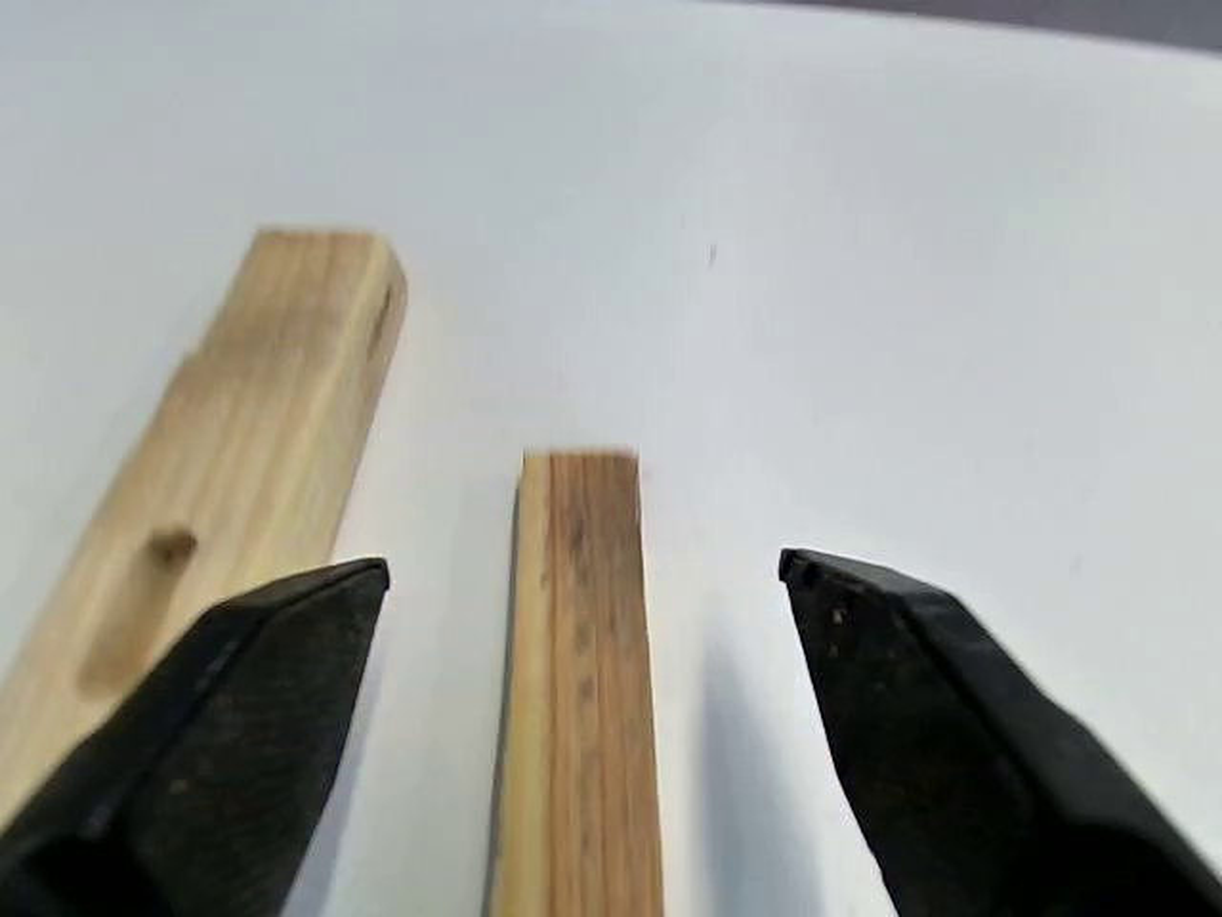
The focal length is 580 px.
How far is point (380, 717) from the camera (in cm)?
11.3
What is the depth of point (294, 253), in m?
0.148
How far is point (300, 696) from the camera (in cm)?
7.3
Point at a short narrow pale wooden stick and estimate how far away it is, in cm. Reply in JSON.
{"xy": [579, 854], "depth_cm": 8.9}
